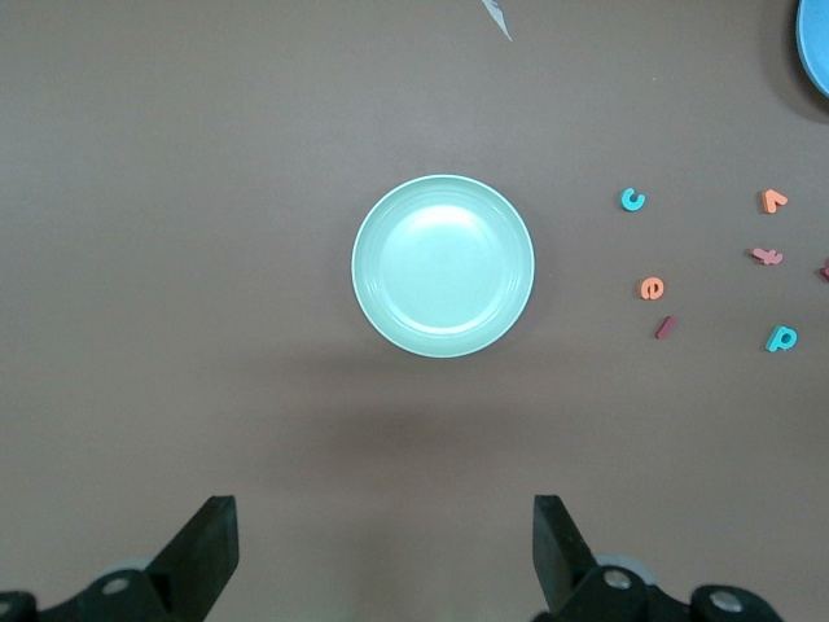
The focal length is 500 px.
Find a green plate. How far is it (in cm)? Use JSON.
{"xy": [442, 264], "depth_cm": 55.7}
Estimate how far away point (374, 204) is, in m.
0.56
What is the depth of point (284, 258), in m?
0.56
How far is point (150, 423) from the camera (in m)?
0.59
